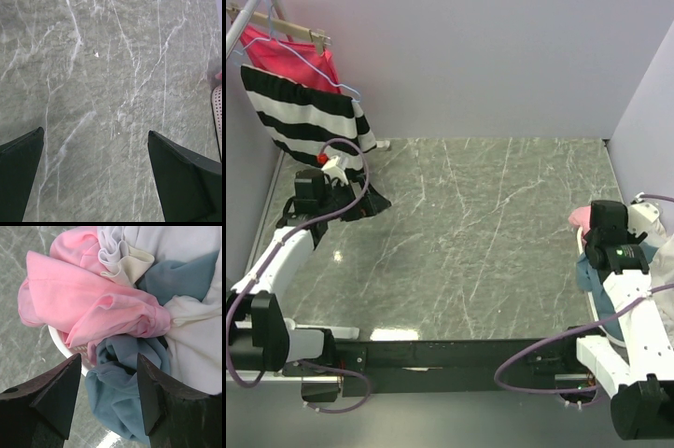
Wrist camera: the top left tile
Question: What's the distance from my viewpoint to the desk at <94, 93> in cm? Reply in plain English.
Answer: It's about 33.6 centimetres away.

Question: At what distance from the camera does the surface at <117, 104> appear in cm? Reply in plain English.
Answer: About 36.9 centimetres from the camera.

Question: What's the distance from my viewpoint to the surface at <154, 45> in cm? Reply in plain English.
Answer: Somewhere near 45.3 centimetres.

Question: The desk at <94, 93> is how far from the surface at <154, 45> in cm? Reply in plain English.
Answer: My estimate is 22.3 centimetres.

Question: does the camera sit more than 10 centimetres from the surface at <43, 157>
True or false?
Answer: True

